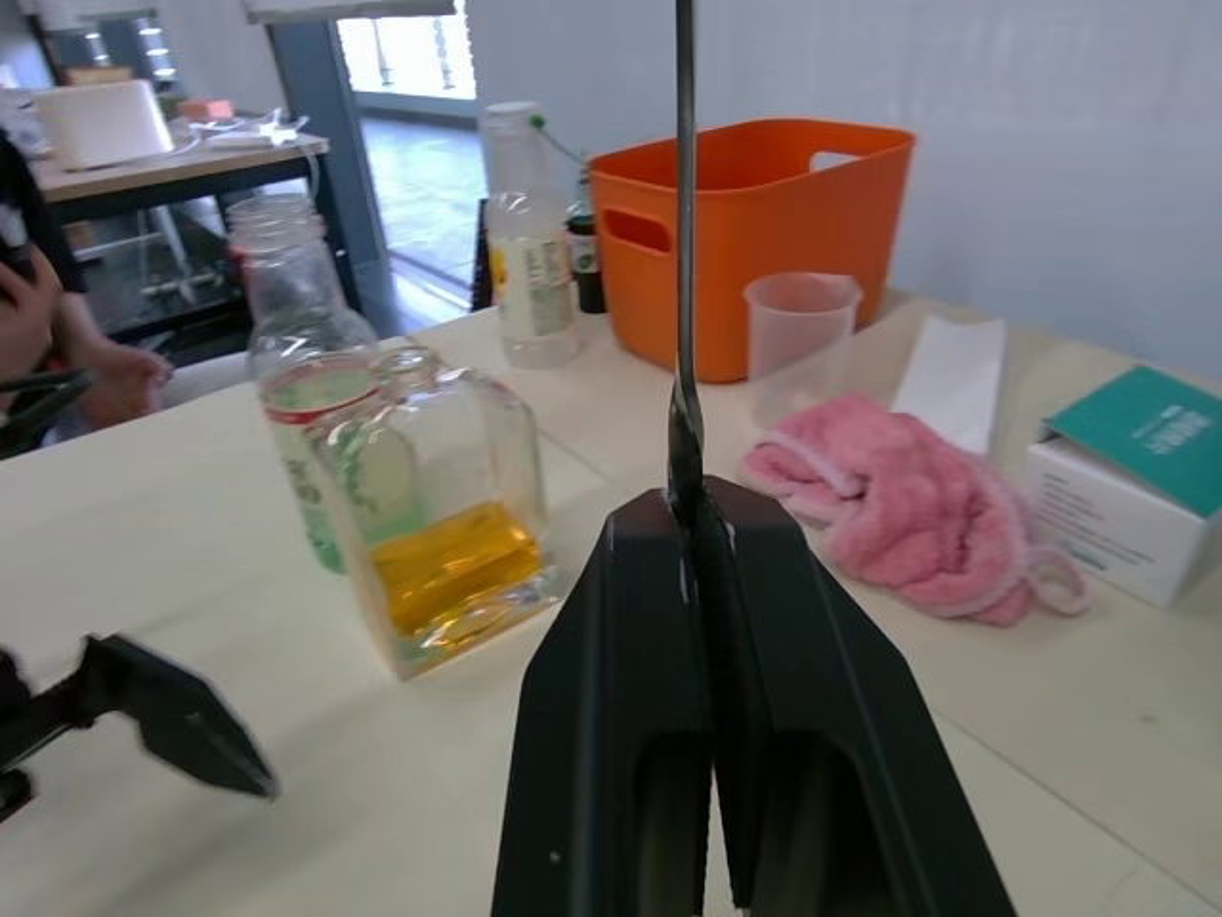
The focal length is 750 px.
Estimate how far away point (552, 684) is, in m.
0.065
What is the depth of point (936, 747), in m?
0.061
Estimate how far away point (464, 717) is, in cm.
32.5
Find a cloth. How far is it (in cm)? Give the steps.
Location: (923, 520)
Edges: (774, 428), (1068, 613)
Apparent span = √((1068 − 774)² + (613 − 428)²) = 347 px
Real span ≈ 17.7 cm
Depth = focal length × real span ÷ apparent span = 750 × 17.7 ÷ 347 = 38.3 cm
